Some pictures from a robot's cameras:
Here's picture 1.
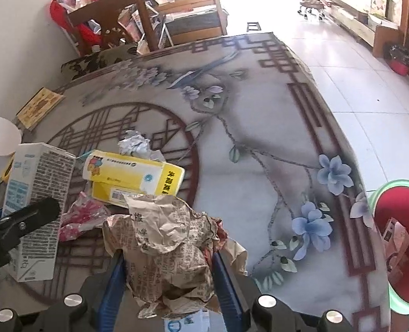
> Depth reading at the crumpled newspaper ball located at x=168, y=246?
Roughly 4.1 in.
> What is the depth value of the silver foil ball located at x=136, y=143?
Roughly 13.0 in.
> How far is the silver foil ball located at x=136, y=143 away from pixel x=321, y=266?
Roughly 11.6 in.
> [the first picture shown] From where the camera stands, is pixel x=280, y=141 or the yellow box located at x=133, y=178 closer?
The yellow box located at x=133, y=178.
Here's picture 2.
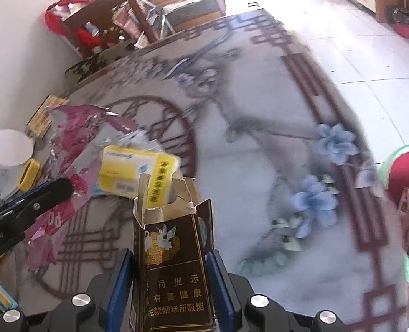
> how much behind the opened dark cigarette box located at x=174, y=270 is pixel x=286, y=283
Roughly 4.5 in.
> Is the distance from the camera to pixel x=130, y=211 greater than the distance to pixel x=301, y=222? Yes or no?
Yes.
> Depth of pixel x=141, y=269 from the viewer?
Roughly 3.9 in.
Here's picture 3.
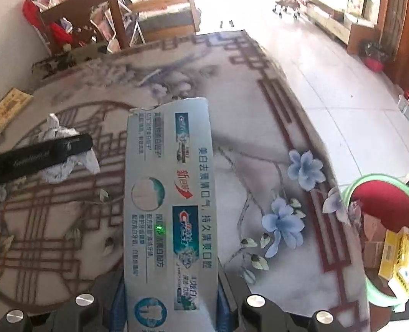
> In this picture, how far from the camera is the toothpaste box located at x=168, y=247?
Roughly 3.6 in.
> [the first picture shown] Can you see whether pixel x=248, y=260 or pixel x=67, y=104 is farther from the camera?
Pixel x=67, y=104.
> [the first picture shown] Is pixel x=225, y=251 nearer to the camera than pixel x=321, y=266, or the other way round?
Pixel x=225, y=251.
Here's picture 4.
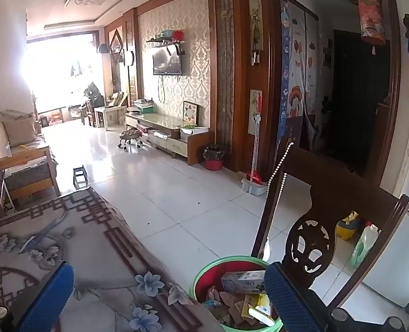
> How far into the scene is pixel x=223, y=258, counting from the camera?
Roughly 23.9 in.
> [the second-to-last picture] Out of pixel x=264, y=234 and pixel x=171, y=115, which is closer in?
Pixel x=171, y=115.
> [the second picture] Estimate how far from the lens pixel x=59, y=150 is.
Roughly 6.6 in.
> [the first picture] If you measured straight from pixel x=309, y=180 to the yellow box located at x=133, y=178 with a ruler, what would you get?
Roughly 9.3 in.
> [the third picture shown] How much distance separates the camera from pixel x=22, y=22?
Roughly 29.4 in.
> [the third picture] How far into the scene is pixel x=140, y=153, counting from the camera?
Roughly 4.1 in.
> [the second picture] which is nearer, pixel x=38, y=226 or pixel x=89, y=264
Pixel x=38, y=226.
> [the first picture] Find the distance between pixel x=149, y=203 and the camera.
Roughly 4.5 in.
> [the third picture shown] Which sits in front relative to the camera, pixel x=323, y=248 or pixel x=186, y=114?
Pixel x=186, y=114.
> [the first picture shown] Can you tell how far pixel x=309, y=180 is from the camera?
Roughly 12.0 in.
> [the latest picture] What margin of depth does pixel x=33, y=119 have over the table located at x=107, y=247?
Roughly 95.1 in.
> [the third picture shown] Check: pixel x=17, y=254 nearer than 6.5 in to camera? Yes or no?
No.
